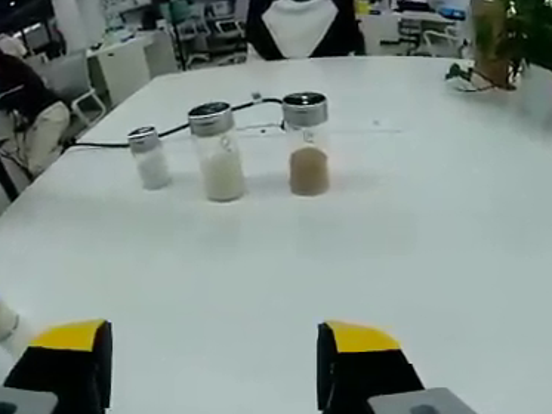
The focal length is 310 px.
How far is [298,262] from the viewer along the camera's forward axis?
0.328 m

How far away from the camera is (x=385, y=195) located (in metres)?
0.399

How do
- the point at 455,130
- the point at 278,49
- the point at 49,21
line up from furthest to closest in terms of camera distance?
the point at 49,21, the point at 278,49, the point at 455,130

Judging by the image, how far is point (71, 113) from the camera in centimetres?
175.2

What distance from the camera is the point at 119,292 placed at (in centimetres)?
30.4

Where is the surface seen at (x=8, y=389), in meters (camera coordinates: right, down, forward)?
(-0.060, 0.047, 0.044)

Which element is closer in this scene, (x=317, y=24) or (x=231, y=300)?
(x=231, y=300)

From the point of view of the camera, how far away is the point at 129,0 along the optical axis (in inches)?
163.75

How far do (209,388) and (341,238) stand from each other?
210 mm

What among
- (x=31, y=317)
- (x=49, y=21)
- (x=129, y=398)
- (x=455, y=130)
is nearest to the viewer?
(x=129, y=398)

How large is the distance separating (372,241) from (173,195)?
0.285 meters

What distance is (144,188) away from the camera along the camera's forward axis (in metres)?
0.463

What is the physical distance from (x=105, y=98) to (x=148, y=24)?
246.6 centimetres

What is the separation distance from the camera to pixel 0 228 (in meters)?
0.402

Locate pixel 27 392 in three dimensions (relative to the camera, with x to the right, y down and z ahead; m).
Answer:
(-0.055, 0.047, 0.046)

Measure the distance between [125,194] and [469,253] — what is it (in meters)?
0.495

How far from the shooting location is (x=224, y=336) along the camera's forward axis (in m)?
0.263

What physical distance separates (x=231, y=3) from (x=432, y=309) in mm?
5227

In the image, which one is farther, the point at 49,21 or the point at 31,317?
the point at 49,21

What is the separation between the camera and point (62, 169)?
0.556 metres

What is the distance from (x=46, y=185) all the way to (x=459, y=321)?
27.97 inches

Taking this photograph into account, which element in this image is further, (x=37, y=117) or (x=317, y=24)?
(x=37, y=117)

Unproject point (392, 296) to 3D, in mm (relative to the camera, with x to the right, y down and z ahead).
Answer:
(116, 87, 280)
